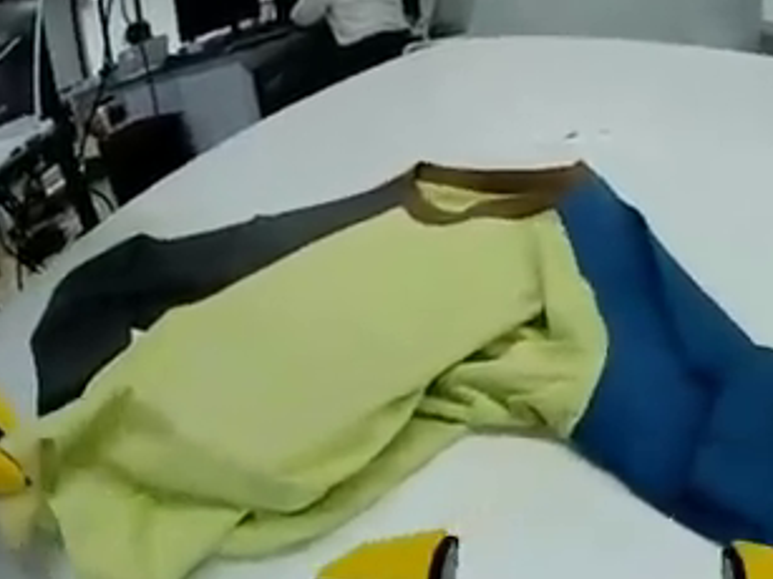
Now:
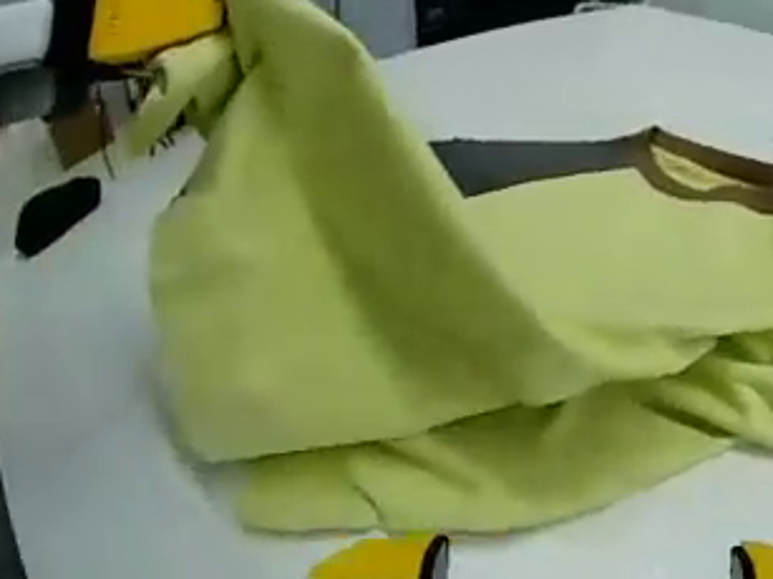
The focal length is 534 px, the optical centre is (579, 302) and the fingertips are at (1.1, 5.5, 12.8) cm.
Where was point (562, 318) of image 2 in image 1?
[327, 356]
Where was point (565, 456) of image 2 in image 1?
[336, 467]
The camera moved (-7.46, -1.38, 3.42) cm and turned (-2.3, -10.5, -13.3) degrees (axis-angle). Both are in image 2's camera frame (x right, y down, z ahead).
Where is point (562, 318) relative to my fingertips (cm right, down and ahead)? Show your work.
In image 1: (327, 356)
Lens distortion: too large to triangulate
Depth ≈ 22.8 cm
Right of the camera = (x − centre x) × depth / focal length = (562 − 579) × 22.8 / 534 = -0.7 cm
Down from the camera = (y − centre y) × depth / focal length = (318 − 302) × 22.8 / 534 = 0.7 cm
From the fingertips = (right, down, depth) − fingertips = (-0.7, 0.7, 22.8) − (1.1, 5.5, 12.8) = (-1.8, -4.8, 10.0) cm
Would the fingertips close on that exact spot? no
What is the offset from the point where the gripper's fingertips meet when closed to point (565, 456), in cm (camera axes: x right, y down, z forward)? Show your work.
In image 1: (336, 467)
Lens distortion: too large to triangulate
Depth ≈ 17.8 cm
Right of the camera ≈ -0.5 cm
Down from the camera ≈ 5.3 cm
From the fingertips = (right, down, depth) − fingertips = (-0.5, 5.3, 17.8) − (1.1, 5.5, 12.8) = (-1.6, -0.2, 5.0) cm
Would the fingertips close on that exact spot? no
